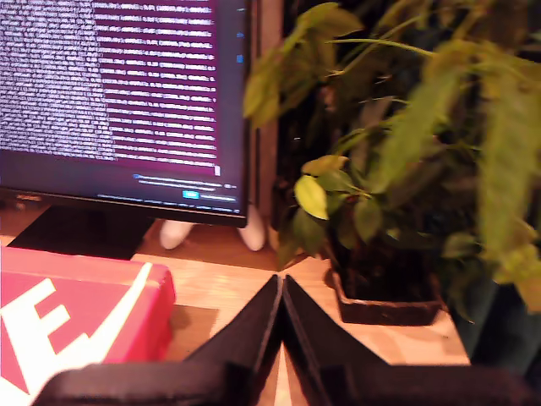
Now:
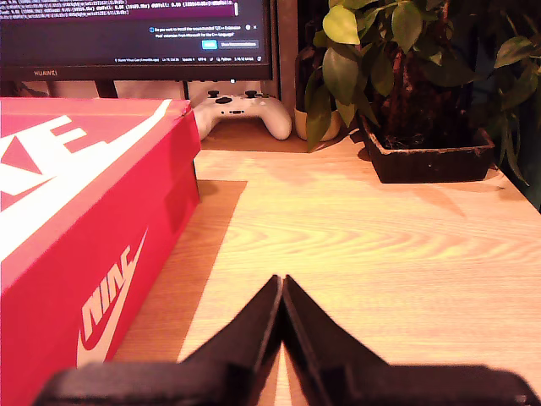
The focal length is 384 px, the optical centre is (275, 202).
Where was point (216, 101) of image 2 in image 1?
hidden
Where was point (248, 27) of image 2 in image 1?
[227, 186]
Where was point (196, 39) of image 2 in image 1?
[178, 189]
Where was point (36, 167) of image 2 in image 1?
[24, 381]
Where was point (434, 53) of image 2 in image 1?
[392, 227]
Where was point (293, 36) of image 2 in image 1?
[270, 164]
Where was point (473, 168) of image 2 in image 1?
[423, 317]
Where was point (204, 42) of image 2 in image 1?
[185, 192]
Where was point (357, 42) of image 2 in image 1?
[324, 217]
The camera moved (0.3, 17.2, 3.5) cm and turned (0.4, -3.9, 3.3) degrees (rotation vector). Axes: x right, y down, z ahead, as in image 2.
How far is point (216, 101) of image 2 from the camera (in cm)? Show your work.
Same point in image 1: hidden, so can't triangulate
Depth by eye: about 58.2 cm
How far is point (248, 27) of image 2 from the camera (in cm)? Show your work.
Same point in image 1: (227, 186)
Lens distortion: small
Corrected for the turn = (227, 186) rotated by (-0.4, 3.9, -3.3) degrees = (253, 191)
Parallax in y = 191 - 27 = 164 px
Pixels from centre = 191 - 202 = -11 px
Depth = (focal length * move down - pixels from centre * move ahead) / parallax = (384 * 17.2 - (-11) * 3.5) / 164 = (6604.8 - (-38.5)) / 164 = 6643.3 / 164 = 40.5 cm
